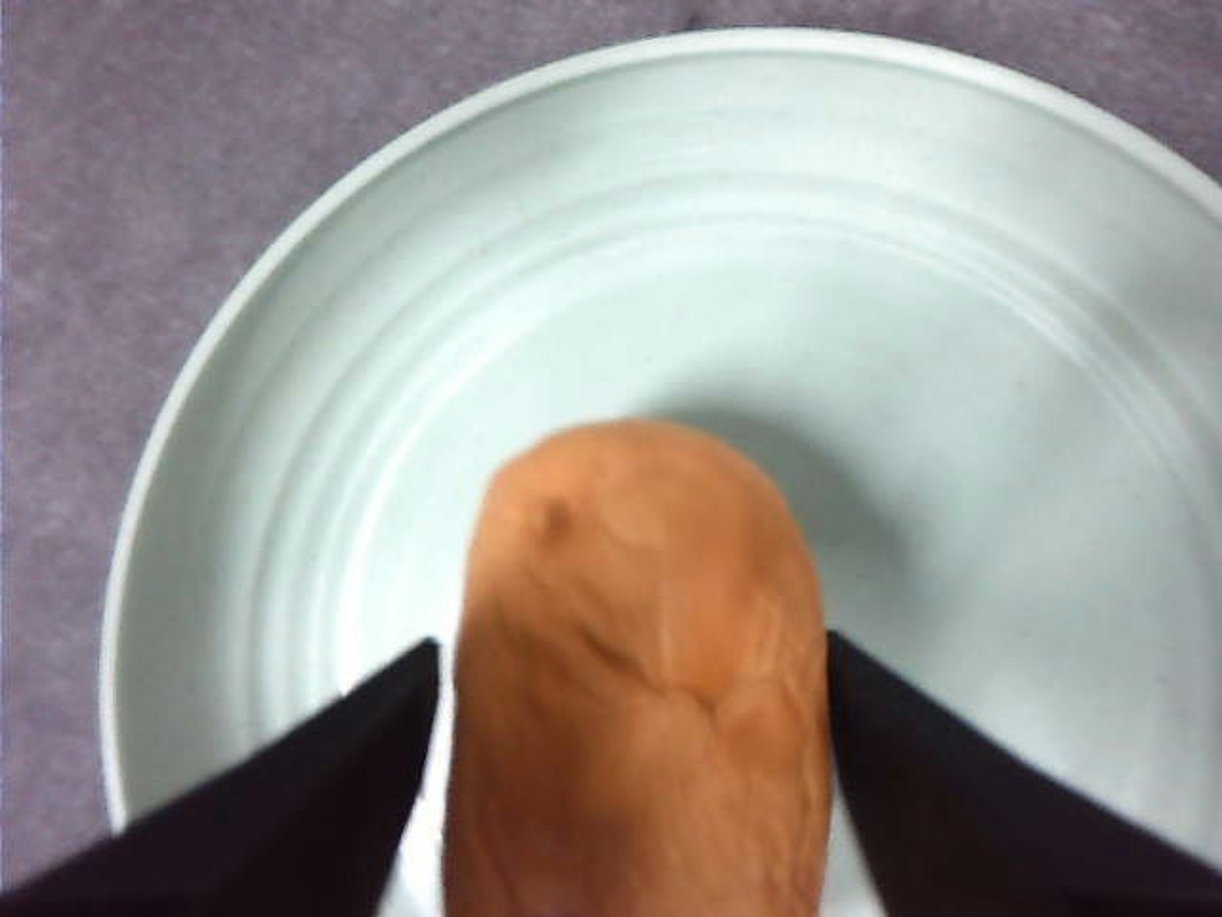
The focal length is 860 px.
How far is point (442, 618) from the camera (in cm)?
15.2
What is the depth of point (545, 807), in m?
0.098
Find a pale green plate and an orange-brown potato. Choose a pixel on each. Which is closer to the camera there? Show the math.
Pale green plate: at (888, 262), depth ~ 13.8 cm
Orange-brown potato: at (642, 763), depth ~ 9.7 cm
Comparison: 9.7 < 13.8
Closer to the camera: orange-brown potato
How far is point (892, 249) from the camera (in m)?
0.137
